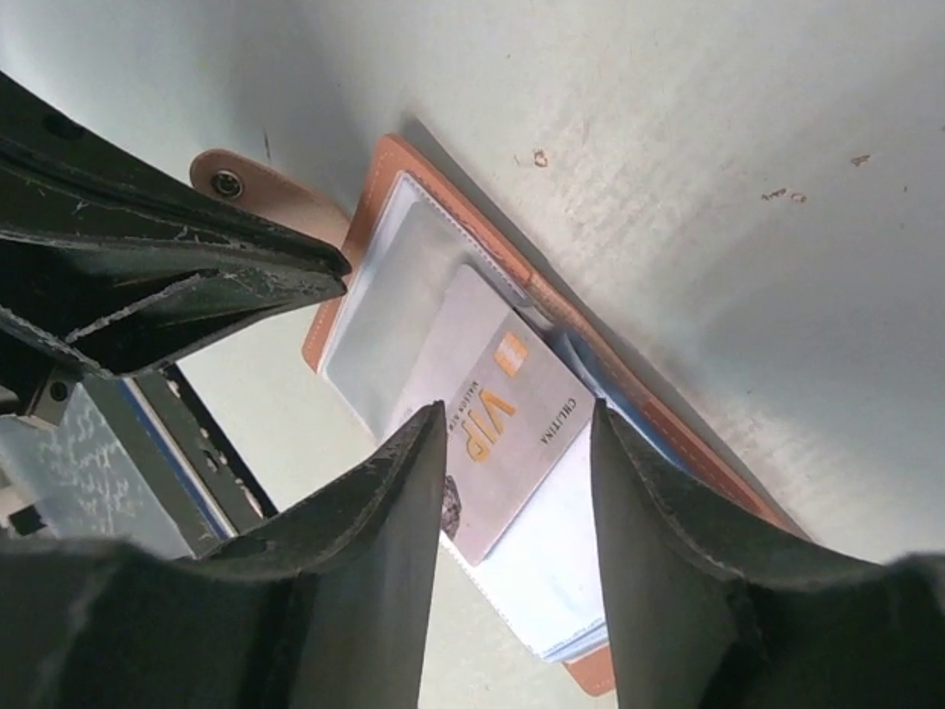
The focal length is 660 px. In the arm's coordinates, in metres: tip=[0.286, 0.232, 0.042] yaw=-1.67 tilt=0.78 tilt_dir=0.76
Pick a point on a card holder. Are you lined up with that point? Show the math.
Card holder: pixel (398, 166)
Spot straight below the gripper: (568, 384)
Offset right in the image ≈ -0.061 m
Offset up in the image ≈ 0.047 m
Image right, in the arm's axes = (cos(yaw), sin(yaw)) = (cos(-1.67), sin(-1.67)) = (-0.099, -0.995)
Image up, in the arm's axes = (-sin(yaw), cos(yaw)) = (0.995, -0.099)
Move = offset right * image right + offset up * image up = -0.061 * (-0.099, -0.995) + 0.047 * (0.995, -0.099) = (0.053, 0.056) m
Goal = tip + move = (0.286, 0.232) + (0.053, 0.056) = (0.339, 0.288) m
Length of the move = sqrt(0.053^2 + 0.056^2) = 0.077 m
Lined up (within 0.02 m)? 0.077 >= 0.02, so no
